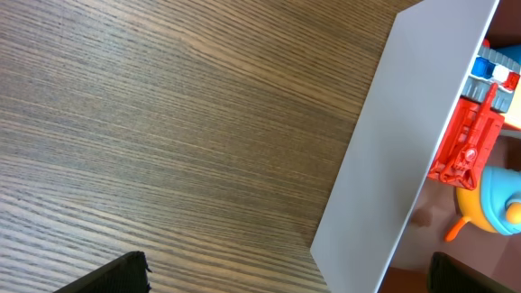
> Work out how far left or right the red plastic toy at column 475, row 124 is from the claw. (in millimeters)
Right: 100 mm
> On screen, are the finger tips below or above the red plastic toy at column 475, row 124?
Below
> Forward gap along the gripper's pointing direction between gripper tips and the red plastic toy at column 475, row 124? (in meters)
Roughly 0.078 m
